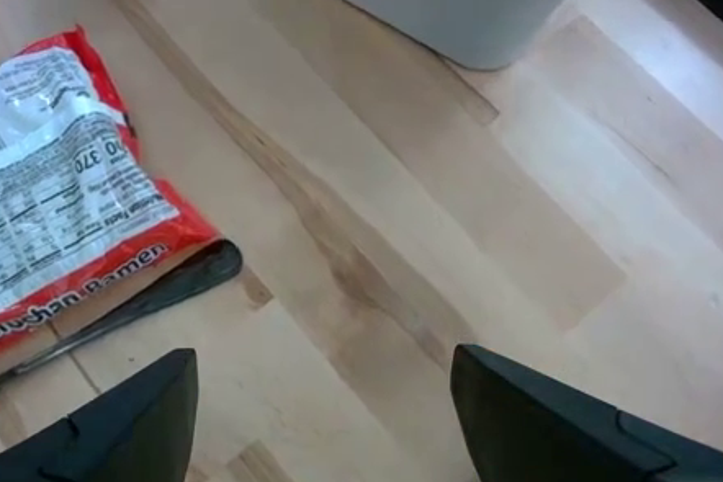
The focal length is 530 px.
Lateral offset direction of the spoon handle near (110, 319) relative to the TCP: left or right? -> Left
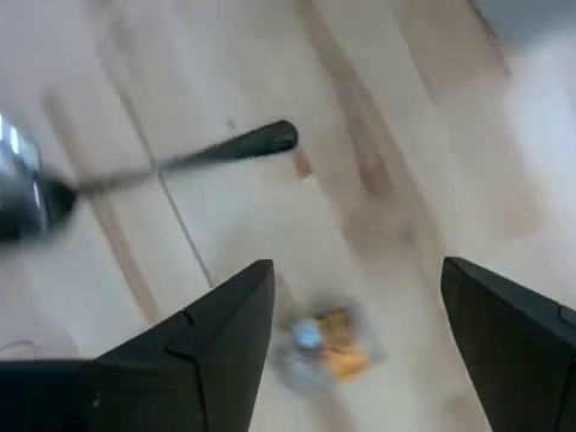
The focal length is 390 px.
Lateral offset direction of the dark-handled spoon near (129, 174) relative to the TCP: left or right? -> Left
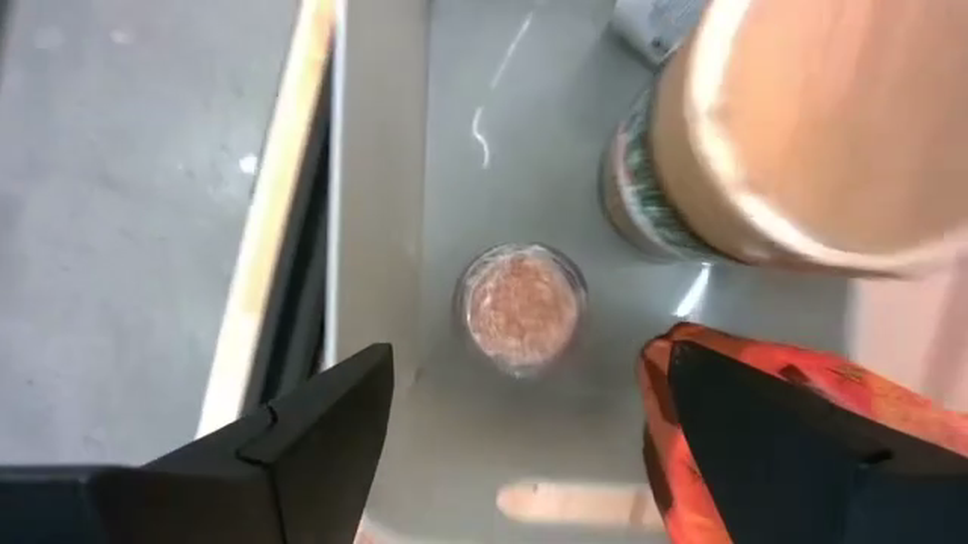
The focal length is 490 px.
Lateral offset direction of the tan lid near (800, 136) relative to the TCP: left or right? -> Right
